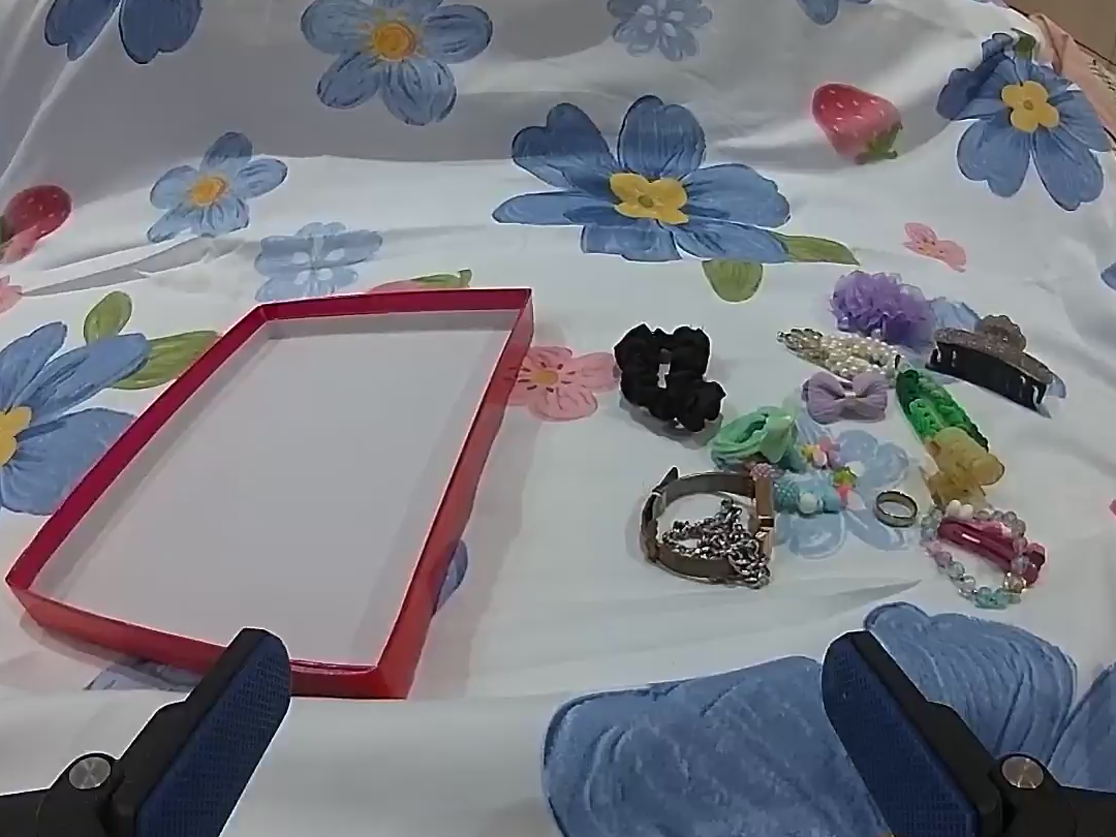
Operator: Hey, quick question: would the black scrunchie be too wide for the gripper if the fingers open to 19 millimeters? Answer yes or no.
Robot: Yes
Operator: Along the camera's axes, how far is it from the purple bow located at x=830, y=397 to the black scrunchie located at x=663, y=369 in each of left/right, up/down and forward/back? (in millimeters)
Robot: Left: 95 millimeters, up: 15 millimeters, forward: 16 millimeters
